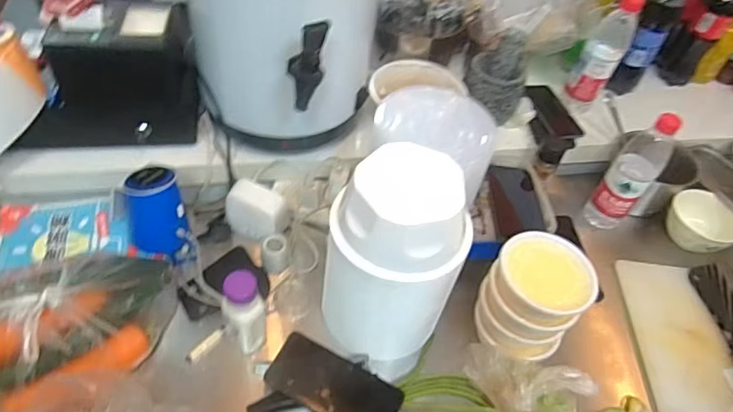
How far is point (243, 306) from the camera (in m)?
0.663
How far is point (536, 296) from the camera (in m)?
0.636
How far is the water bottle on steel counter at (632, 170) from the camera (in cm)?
86.4
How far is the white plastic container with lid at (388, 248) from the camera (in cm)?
66.8
